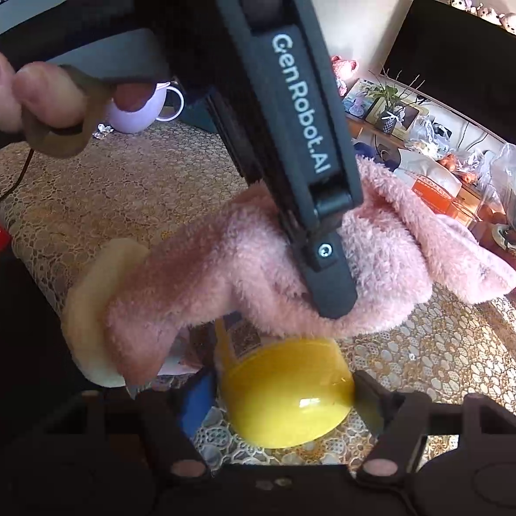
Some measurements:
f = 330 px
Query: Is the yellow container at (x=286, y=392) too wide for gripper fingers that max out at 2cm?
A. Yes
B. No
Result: A
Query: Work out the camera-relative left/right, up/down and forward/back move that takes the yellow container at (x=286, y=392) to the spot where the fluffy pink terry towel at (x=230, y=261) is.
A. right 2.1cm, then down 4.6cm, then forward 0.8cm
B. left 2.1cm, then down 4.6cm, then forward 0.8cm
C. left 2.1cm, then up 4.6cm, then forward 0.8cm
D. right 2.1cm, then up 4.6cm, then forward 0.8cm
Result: C
